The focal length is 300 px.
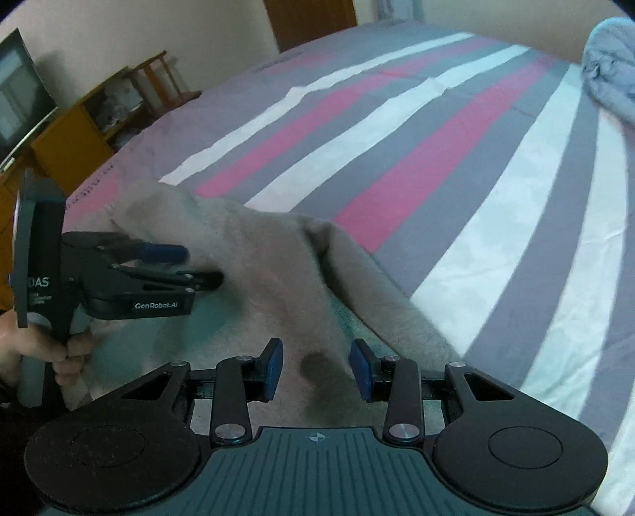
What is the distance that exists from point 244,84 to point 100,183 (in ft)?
1.142

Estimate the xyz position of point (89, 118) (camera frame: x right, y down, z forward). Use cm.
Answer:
(-127.2, -85.8, 107.4)

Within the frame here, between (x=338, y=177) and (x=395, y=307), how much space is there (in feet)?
0.446

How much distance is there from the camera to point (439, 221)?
0.628ft

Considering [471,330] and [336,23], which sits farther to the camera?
[336,23]

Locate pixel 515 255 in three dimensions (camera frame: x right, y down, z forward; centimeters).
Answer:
(12.9, -1.2, 16.3)

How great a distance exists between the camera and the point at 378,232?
7.77 inches

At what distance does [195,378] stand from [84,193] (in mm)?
561

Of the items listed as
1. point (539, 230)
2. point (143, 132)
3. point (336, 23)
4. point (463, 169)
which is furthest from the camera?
point (336, 23)

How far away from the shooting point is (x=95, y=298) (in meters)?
0.149

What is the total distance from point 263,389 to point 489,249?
0.162m

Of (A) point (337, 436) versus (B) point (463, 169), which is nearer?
(A) point (337, 436)

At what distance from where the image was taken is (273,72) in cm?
51.5

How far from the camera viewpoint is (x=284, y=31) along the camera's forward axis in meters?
1.649

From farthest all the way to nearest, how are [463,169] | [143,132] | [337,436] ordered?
[143,132]
[463,169]
[337,436]

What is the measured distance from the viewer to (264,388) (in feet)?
0.298

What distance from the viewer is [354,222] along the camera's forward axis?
207 mm

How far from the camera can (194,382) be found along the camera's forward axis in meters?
0.083

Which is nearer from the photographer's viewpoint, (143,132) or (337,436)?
(337,436)

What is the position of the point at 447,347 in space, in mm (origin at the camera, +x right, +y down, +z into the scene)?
(66, 38, 140)

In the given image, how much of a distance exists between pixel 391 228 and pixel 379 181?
0.054 meters

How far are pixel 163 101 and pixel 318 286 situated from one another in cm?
212.7

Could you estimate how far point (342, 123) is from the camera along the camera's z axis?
0.984 ft
